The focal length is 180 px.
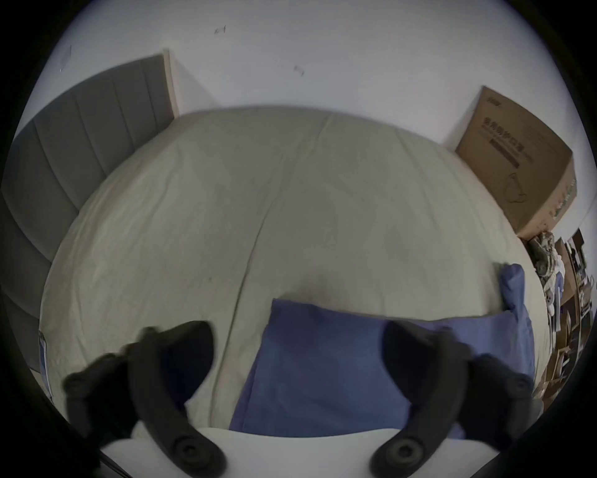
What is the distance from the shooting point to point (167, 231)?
0.653ft

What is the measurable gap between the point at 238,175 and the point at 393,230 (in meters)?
0.259

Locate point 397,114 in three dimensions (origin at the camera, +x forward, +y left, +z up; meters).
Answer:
(0.594, -0.453, 0.574)

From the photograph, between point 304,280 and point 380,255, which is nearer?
point 304,280

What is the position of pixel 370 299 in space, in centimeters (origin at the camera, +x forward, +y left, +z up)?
(17.4, -7.7, -6.5)

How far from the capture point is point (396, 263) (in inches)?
7.99

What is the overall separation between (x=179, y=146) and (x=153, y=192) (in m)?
0.188

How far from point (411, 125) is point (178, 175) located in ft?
3.111

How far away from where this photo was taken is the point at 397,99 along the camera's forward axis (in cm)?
53.3

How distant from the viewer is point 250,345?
13.8cm

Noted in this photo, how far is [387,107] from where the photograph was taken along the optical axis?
576mm

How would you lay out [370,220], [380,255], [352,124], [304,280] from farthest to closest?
[352,124]
[370,220]
[380,255]
[304,280]

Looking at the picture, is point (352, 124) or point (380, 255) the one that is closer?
point (380, 255)

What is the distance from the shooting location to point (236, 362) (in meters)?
0.128

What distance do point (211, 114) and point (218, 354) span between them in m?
0.733

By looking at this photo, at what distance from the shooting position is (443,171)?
407 millimetres

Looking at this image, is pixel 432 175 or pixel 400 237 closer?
pixel 400 237

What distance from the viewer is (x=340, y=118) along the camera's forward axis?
0.521 meters

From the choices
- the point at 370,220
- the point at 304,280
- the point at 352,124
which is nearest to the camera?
the point at 304,280

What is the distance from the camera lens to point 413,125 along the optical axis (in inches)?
24.23

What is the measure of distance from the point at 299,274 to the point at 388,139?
1.780ft

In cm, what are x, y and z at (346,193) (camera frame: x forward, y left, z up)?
(26.9, -7.6, 7.4)

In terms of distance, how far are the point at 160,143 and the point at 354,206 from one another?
55.1cm
